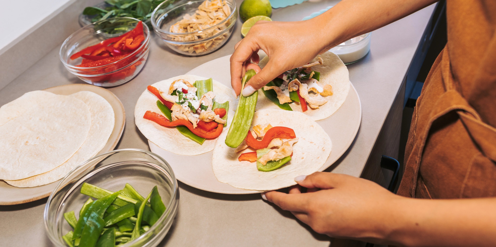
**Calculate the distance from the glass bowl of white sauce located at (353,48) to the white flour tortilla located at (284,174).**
About 270mm

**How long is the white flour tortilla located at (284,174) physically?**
About 162mm

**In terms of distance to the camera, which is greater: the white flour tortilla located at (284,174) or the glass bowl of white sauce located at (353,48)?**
The glass bowl of white sauce

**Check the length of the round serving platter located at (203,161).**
About 295mm

